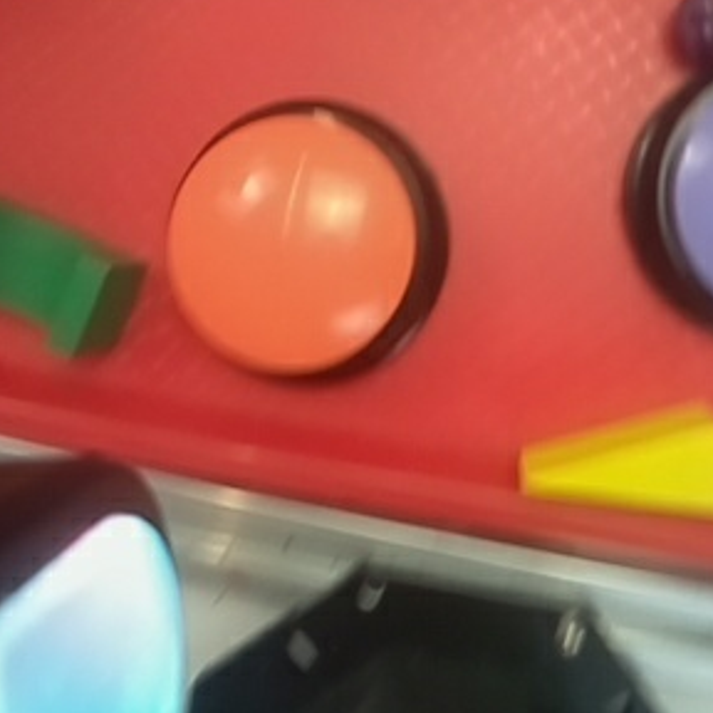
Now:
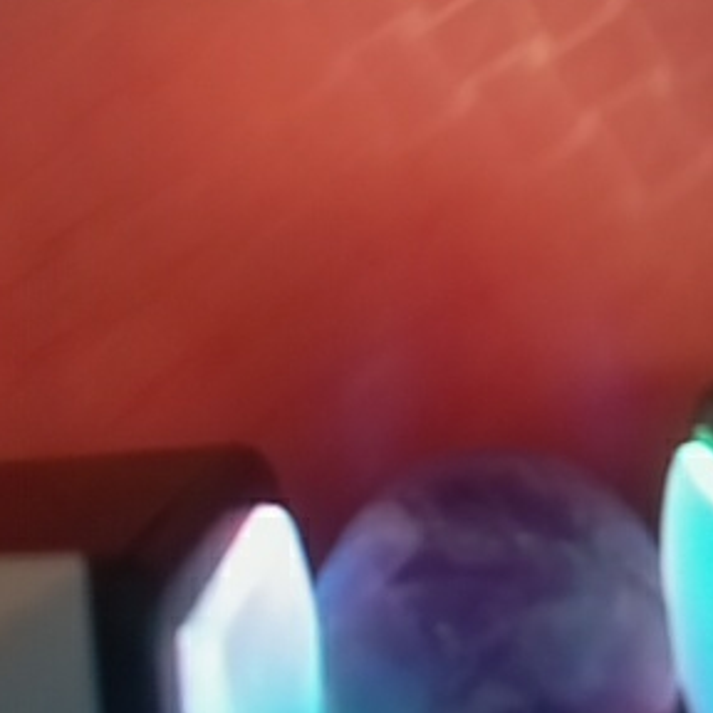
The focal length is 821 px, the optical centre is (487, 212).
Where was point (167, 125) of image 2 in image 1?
out of view
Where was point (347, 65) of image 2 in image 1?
out of view
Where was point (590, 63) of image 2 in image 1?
out of view
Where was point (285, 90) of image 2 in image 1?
out of view
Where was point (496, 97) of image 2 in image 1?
out of view
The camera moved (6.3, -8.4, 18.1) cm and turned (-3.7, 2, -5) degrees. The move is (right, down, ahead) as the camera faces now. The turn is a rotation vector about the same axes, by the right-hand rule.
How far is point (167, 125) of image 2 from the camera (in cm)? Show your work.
Same point in image 1: out of view, so can't triangulate
Depth by eye ~ 7.3 cm
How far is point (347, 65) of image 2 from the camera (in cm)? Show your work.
Same point in image 1: out of view, so can't triangulate
Depth by eye ~ 7.4 cm
